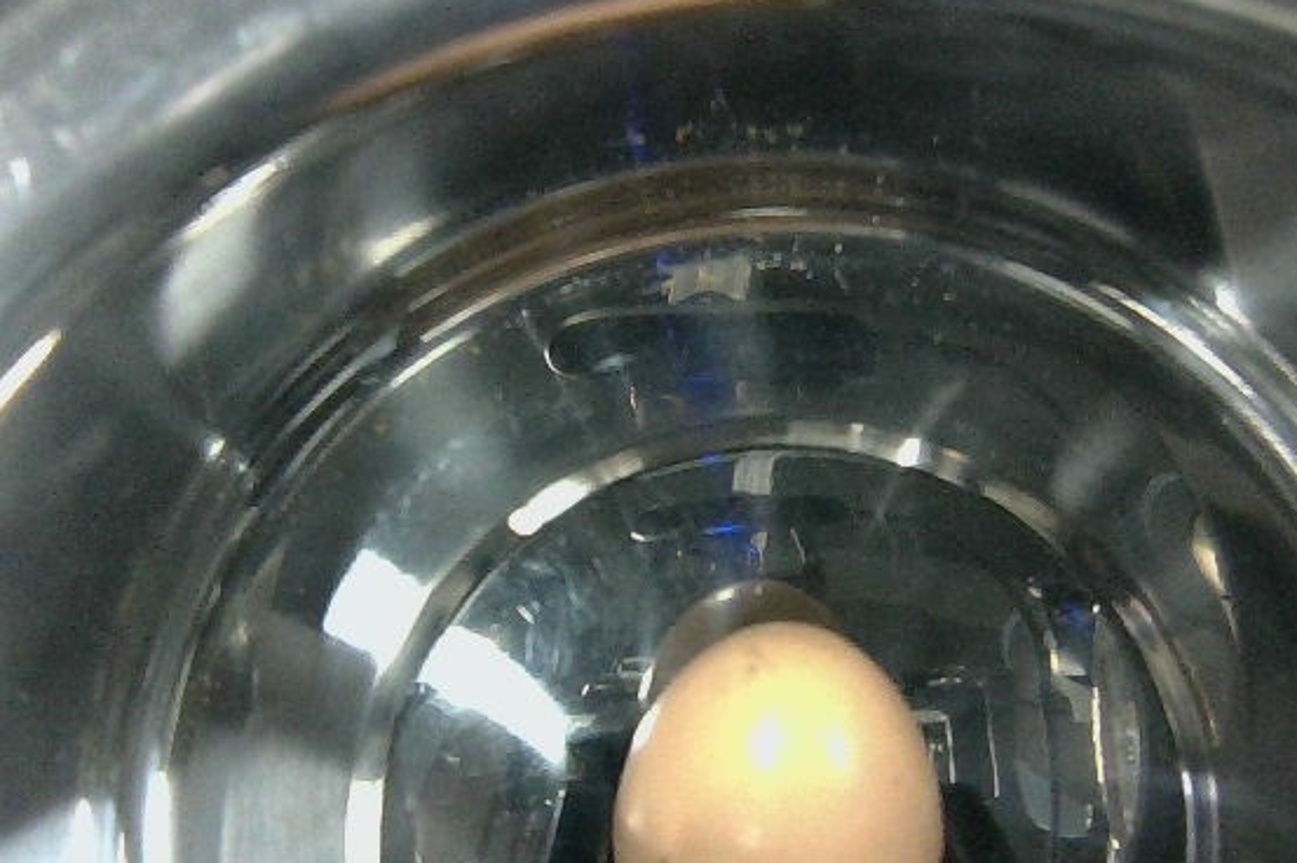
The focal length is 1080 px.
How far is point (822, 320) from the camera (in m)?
0.16
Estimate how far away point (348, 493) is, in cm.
15.4
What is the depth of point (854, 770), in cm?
12.1
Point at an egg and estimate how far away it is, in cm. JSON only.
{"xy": [777, 810], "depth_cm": 11.9}
